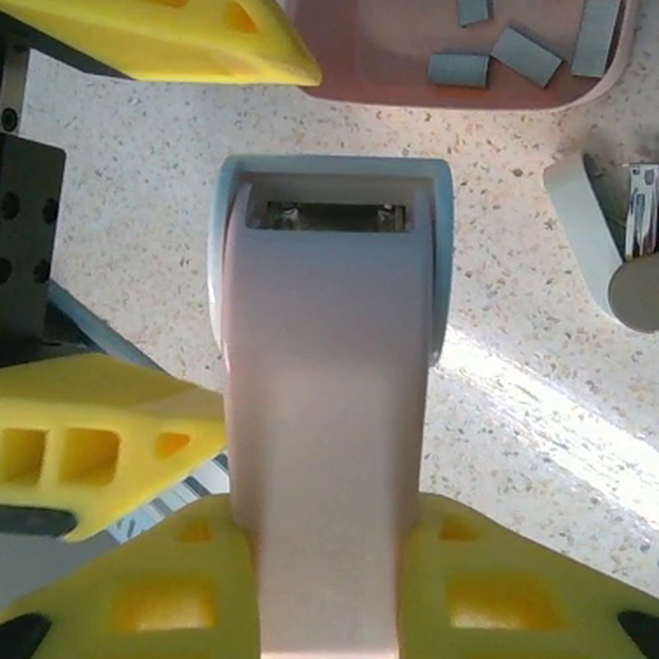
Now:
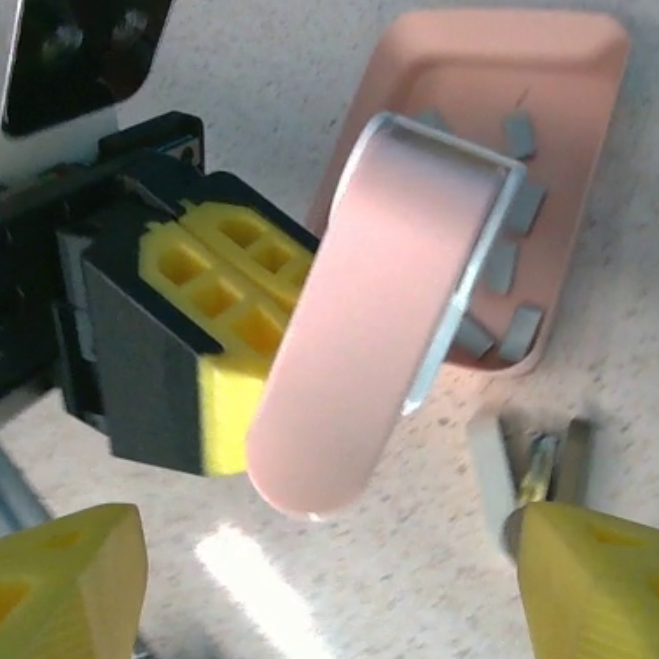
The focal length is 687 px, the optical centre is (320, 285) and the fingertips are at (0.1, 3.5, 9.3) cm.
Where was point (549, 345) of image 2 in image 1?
[638, 39]
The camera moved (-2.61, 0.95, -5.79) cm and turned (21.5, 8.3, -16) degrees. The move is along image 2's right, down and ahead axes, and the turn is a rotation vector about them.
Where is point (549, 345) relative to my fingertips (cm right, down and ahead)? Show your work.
In image 1: (638, 39)
Lens distortion: small
Without the rotation = (638, 39) rotated by (-21.5, -8.3, 16) degrees = (531, 384)
Shift in y = 384 - 345 = 39 px
Pixels from centre = 384 - 285 = 99 px
Depth = (focal length * move down - pixels from centre * move ahead) / shift = (687 * 0.95 - 99 * (-5.79)) / 39 = (652.65 - (-573.21)) / 39 = 1225.86 / 39 = 31.4 cm
Right of the camera = (x - centre x) * depth / focal length = (549 - 320) * 31.4 / 687 = 10.5 cm
Down from the camera = (y - centre y) * depth / focal length = (345 - 285) * 31.4 / 687 = 2.7 cm
From the fingertips = (right, down, depth) - fingertips = (10.5, 2.7, 31.4) - (0.1, 3.5, 9.3) = (10.4, -0.8, 22.1) cm
Between the fingers? no
